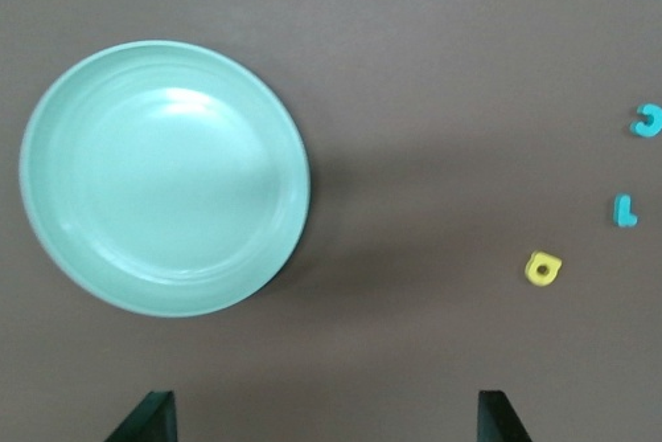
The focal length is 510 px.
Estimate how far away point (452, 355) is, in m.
0.434
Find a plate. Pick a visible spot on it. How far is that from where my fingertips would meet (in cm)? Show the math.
Where the fingertips would meet: pixel (328, 402), depth ≈ 16.4 cm
Plate: pixel (164, 168), depth ≈ 37.8 cm
Forward = object depth − fingertip depth = 37.8 − 16.4 = 21.4 cm
Right of the fingertips ≈ -13.5 cm
Down from the fingertips ≈ -9.1 cm
Total distance = √(forward² + right² + down²) = √(21.4² + (-13.5)² + (-9.1)²) = 26.9 cm
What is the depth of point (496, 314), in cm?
42.9
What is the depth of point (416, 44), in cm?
37.6
